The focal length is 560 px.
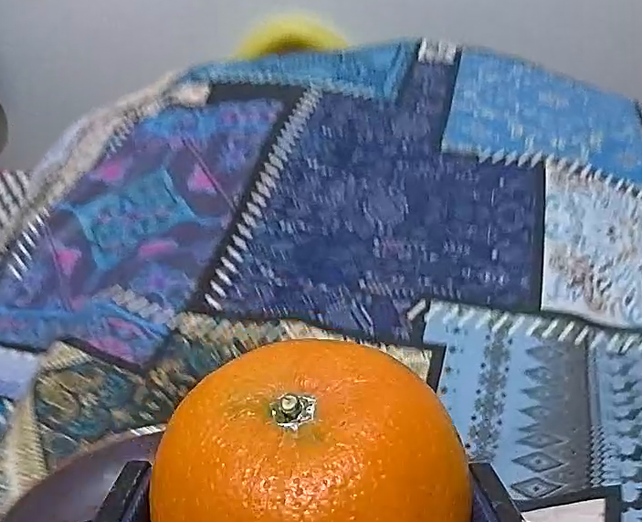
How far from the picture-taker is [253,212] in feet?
1.335

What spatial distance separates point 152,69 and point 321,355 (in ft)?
4.590

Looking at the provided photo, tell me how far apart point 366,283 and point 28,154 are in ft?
4.959

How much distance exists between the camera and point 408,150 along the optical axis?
0.442 metres

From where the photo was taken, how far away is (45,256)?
43.1cm

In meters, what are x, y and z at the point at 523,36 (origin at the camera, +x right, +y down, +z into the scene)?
(0.462, -0.528, 1.174)

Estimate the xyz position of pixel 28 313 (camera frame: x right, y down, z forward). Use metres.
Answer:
(-0.223, 0.035, 0.390)

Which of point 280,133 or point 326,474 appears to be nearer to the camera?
point 326,474

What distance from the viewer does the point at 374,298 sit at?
0.344m

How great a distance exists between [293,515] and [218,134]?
43.6 centimetres

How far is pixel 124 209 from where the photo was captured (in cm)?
45.4

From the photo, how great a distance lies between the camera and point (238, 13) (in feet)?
4.064

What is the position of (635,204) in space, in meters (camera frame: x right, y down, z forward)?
(0.241, -0.050, 0.388)

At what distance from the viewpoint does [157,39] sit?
129.2cm

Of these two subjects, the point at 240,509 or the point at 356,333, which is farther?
the point at 356,333

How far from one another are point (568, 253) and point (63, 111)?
1.448 meters

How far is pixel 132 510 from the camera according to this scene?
9.1 cm

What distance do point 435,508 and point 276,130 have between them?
1.344 feet

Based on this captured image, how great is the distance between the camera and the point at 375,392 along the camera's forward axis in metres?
0.099

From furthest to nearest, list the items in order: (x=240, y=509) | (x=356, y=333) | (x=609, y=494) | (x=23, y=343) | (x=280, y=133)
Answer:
(x=280, y=133) > (x=23, y=343) > (x=356, y=333) > (x=609, y=494) > (x=240, y=509)

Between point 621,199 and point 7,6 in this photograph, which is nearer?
point 621,199

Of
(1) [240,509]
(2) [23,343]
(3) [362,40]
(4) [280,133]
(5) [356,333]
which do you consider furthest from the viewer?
(3) [362,40]

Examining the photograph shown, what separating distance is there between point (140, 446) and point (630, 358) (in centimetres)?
27.2
